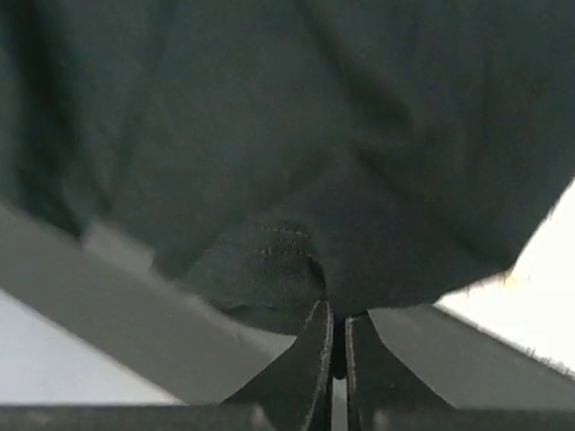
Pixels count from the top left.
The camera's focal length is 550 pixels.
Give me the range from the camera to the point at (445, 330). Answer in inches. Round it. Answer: The depth is 8 inches.
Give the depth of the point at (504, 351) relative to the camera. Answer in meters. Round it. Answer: It's roughly 0.20 meters from the lens.
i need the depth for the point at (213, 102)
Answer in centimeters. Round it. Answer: Roughly 22 centimeters from the viewpoint.
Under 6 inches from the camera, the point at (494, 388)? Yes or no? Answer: No
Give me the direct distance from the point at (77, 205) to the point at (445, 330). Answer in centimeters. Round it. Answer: About 18 centimeters apart.
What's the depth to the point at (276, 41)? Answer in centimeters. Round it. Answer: Looks like 20 centimeters.
